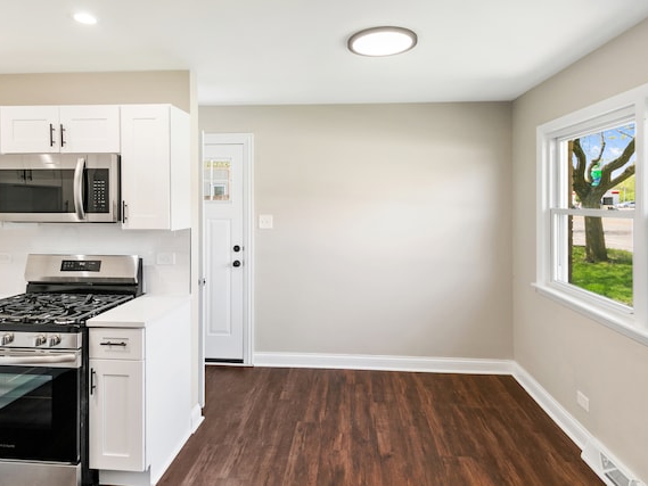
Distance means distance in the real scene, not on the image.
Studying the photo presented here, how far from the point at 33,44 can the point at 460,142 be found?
325cm

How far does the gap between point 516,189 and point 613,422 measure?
2.08 meters

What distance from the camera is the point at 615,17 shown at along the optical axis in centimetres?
230

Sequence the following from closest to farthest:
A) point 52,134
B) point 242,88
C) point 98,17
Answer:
point 98,17 → point 52,134 → point 242,88

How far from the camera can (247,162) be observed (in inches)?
169

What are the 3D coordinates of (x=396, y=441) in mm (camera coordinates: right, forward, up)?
(459, 2977, -1251)

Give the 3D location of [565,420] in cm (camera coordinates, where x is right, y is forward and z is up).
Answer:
(158, 311, -117)

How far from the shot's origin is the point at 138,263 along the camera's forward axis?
10.0ft

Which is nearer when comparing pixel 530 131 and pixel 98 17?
pixel 98 17

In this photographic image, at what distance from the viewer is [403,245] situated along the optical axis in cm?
424

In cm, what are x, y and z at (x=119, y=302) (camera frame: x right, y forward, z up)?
(-122, 278, -35)

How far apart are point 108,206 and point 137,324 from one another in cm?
81

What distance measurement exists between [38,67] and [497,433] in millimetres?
3838

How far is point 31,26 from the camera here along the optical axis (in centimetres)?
240

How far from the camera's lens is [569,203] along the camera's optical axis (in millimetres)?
3400

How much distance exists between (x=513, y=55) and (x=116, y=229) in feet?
9.03

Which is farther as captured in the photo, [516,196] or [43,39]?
[516,196]

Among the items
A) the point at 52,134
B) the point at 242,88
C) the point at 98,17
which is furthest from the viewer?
the point at 242,88

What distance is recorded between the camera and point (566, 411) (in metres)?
3.13

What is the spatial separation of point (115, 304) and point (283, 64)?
1.83 m

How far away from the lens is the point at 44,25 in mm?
2390

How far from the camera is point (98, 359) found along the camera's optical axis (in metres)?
2.36
